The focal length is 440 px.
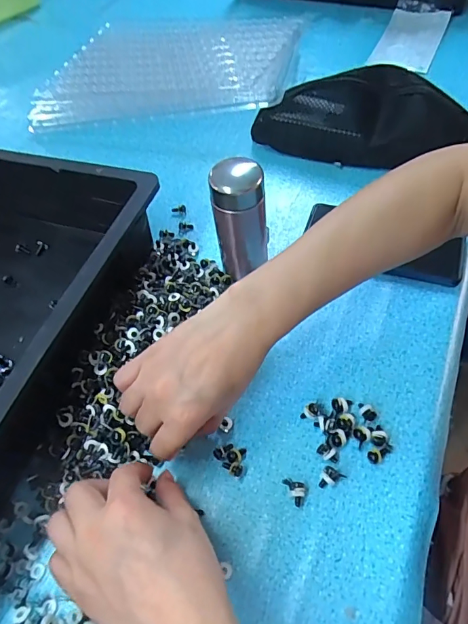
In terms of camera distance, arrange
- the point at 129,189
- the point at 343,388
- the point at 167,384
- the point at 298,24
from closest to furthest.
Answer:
the point at 167,384, the point at 343,388, the point at 129,189, the point at 298,24

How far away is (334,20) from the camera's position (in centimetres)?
76.5

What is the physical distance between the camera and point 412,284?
1.487 feet

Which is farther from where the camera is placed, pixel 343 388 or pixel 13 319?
pixel 13 319

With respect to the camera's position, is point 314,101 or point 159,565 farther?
point 314,101

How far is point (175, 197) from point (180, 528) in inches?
15.99

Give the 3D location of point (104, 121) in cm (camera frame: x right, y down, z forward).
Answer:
(-18.5, -27.3, 62.6)

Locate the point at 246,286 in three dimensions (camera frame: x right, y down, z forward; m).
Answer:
(0.009, -0.019, 0.320)

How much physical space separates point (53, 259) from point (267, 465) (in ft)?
1.109

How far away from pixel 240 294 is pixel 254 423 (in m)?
0.130

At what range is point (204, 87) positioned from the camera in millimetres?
575

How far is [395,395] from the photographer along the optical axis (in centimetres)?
38.7

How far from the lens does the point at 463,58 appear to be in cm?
68.4

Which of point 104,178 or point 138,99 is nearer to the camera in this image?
point 104,178

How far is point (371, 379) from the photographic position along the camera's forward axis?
39.7 centimetres

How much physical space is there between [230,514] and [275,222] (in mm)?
325

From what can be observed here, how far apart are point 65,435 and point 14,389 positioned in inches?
2.68

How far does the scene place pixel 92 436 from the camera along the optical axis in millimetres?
366

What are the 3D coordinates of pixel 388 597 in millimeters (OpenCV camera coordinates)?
(107, 199, 303)

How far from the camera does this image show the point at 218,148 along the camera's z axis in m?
0.612

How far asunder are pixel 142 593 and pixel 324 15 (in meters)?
0.897

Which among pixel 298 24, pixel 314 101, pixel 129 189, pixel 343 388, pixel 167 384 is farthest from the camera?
pixel 298 24

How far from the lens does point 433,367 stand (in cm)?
39.7
